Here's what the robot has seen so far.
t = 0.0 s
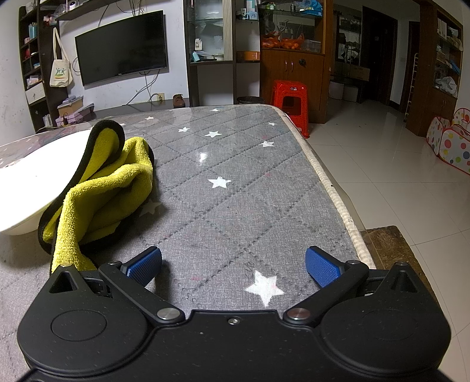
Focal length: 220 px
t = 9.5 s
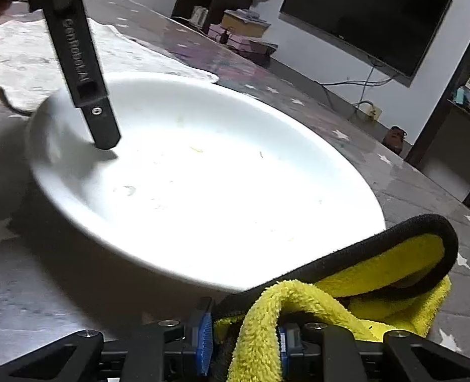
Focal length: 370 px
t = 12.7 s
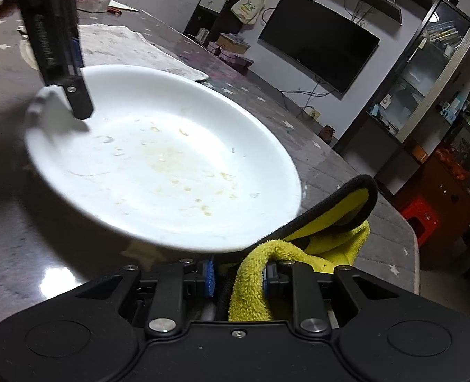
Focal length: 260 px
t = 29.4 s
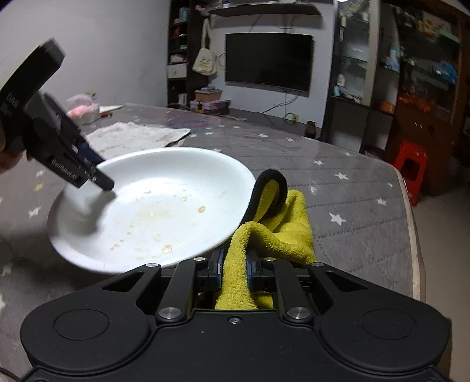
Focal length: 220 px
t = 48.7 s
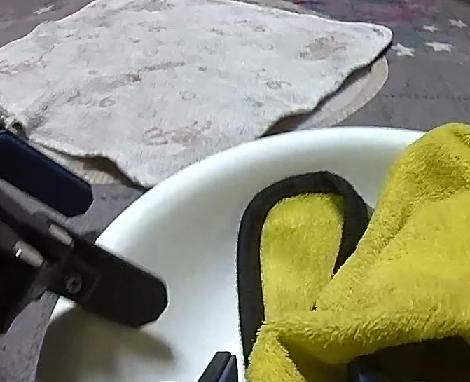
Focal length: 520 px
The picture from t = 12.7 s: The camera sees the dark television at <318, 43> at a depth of six feet.
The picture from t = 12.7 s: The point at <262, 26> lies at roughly seven feet from the camera.
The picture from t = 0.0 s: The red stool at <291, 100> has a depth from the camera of six feet.
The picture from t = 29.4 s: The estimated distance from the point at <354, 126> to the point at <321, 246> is seven feet.
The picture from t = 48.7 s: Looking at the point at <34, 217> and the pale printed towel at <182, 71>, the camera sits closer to the point at <34, 217>.
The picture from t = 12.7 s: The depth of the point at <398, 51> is five feet.
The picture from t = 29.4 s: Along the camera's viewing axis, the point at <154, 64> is seven feet out.
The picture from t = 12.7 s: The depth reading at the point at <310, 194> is one foot.
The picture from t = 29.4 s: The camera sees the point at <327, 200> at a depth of one foot.
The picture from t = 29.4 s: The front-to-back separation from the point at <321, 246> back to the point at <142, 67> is six feet.
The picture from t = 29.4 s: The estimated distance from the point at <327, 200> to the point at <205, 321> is one foot.
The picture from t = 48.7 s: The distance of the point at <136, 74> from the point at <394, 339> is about one foot.
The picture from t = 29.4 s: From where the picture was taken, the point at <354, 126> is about six feet away.
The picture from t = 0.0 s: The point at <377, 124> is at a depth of eight feet.
